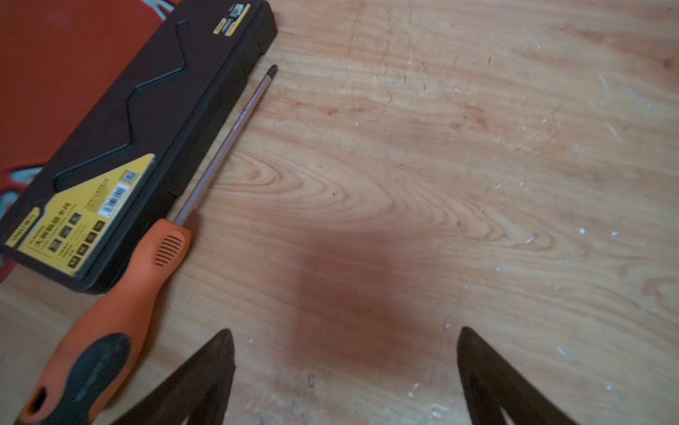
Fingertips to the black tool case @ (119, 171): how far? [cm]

around 18 cm

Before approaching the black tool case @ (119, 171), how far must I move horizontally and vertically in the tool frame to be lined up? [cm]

left by 15 cm; up by 3 cm

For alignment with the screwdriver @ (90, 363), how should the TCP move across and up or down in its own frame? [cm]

left by 13 cm; down by 3 cm

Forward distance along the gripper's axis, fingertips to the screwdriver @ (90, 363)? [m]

around 0.01 m

